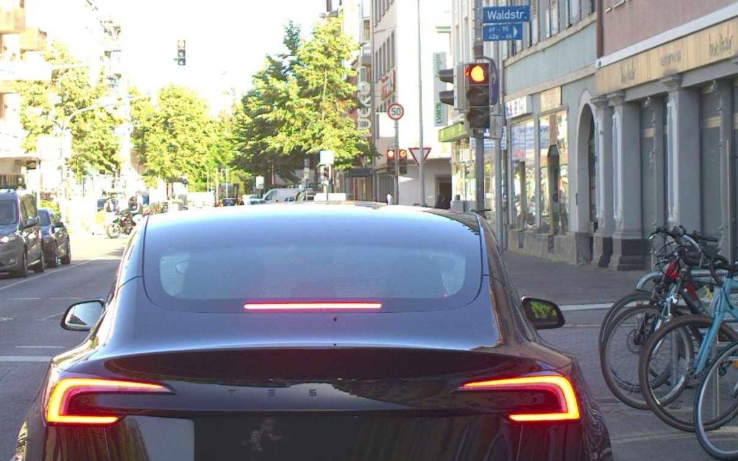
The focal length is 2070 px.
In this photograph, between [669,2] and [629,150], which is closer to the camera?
[669,2]

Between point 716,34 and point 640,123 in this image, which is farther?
point 640,123

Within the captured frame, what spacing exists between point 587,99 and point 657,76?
8.57 metres

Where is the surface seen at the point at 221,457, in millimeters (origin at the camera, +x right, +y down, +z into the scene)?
(-411, 628, 5757)

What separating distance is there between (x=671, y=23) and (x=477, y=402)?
29.6 metres

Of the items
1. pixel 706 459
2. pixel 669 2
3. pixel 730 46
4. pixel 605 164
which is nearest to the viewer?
pixel 706 459

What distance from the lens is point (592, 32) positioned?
141 ft

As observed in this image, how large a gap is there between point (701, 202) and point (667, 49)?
3373mm

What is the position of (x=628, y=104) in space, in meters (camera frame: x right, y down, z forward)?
(4.87, -2.35, 39.09)

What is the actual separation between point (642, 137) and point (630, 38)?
7.52ft

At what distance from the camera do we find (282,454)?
226 inches

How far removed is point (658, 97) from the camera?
36.2 metres

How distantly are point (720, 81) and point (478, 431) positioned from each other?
25910mm

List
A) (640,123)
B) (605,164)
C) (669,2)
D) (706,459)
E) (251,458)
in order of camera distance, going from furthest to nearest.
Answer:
(605,164), (640,123), (669,2), (706,459), (251,458)

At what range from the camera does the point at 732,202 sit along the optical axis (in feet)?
107

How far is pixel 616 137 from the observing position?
39256mm

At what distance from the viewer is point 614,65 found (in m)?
39.7

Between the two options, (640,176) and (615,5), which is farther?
(615,5)

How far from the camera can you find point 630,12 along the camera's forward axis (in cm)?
3859

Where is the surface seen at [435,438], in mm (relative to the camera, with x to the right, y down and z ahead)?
(184, 575, 5768)

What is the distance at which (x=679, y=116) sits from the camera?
35233mm

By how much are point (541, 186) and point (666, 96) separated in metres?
17.3

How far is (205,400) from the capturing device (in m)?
5.73
